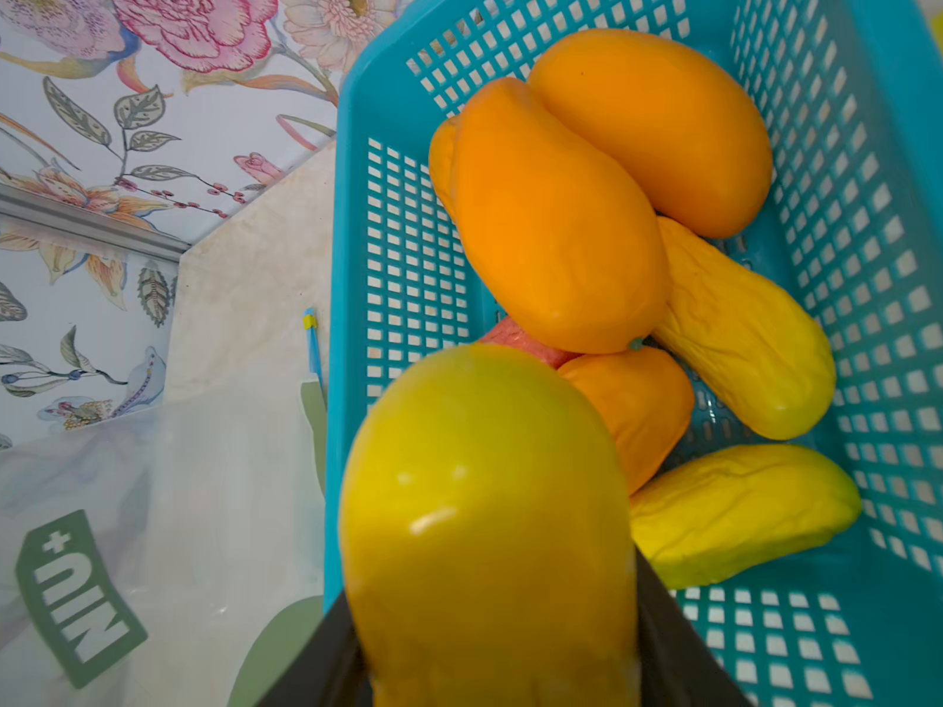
The gripper-frame move from the fingertips to the smooth yellow-orange mango at (485, 521) is 1 cm to the left, 4 cm up and 2 cm back.
